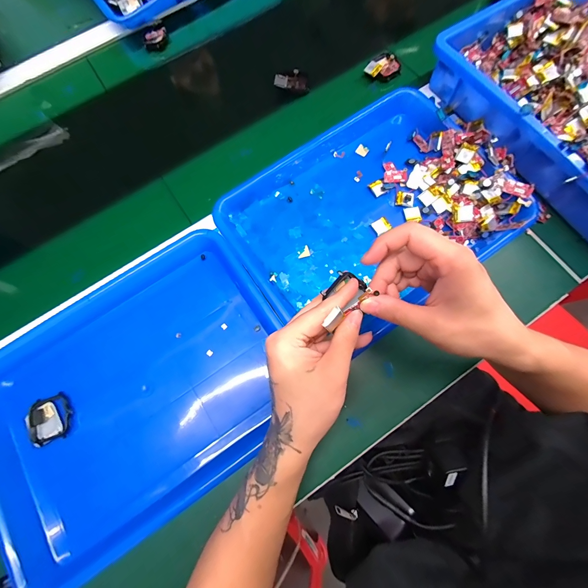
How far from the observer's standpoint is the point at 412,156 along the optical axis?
0.382 meters

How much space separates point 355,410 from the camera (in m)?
0.308

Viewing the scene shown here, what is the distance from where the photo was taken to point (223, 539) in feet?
0.724

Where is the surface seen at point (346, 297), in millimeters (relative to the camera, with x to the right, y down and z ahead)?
(43, 3, 228)

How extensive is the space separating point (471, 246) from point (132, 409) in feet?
1.474

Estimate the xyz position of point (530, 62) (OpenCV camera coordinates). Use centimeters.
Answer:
(33.2, -32.5, 39.0)

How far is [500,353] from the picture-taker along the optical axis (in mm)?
209

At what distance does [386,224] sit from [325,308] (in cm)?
19.0

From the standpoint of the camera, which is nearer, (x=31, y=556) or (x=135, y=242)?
(x=31, y=556)

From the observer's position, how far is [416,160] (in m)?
0.368

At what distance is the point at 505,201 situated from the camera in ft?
1.118

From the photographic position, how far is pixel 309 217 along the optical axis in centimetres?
36.1

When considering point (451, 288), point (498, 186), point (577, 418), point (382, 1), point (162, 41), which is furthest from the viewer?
point (382, 1)

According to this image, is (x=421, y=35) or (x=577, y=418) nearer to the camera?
(x=577, y=418)

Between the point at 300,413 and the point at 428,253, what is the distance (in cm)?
15.2

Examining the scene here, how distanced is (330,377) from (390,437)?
0.252 meters

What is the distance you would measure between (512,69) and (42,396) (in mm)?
731

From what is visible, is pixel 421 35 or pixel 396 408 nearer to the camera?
pixel 396 408

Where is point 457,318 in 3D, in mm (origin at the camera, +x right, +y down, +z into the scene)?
(119, 18, 202)

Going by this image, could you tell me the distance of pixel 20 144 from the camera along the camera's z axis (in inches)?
21.42

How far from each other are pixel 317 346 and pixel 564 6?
0.564m

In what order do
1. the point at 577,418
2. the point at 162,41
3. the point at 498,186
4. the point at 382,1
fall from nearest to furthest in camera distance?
1. the point at 577,418
2. the point at 498,186
3. the point at 162,41
4. the point at 382,1

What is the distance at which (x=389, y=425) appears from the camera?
0.302 m
